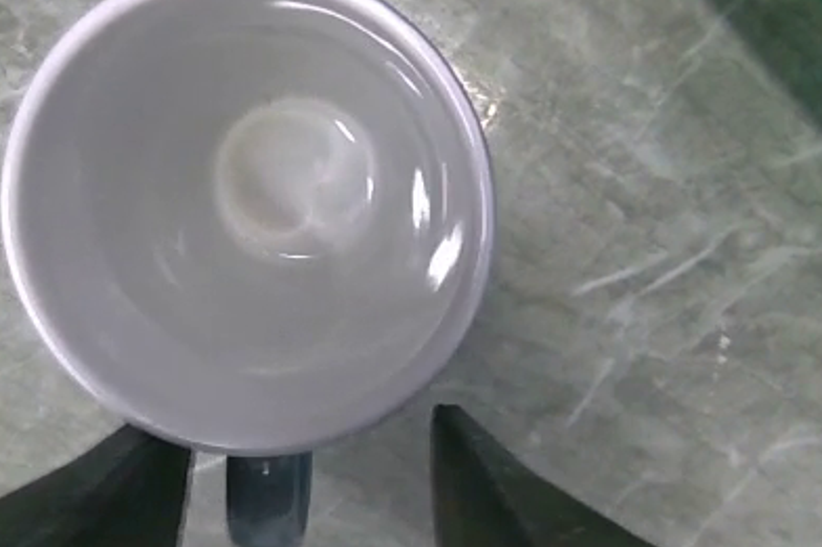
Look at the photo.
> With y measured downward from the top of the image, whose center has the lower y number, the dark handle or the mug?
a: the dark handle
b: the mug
b
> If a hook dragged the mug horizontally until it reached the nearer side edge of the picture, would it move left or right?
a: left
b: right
a
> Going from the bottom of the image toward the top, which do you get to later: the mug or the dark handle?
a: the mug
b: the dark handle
a
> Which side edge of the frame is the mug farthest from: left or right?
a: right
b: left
a
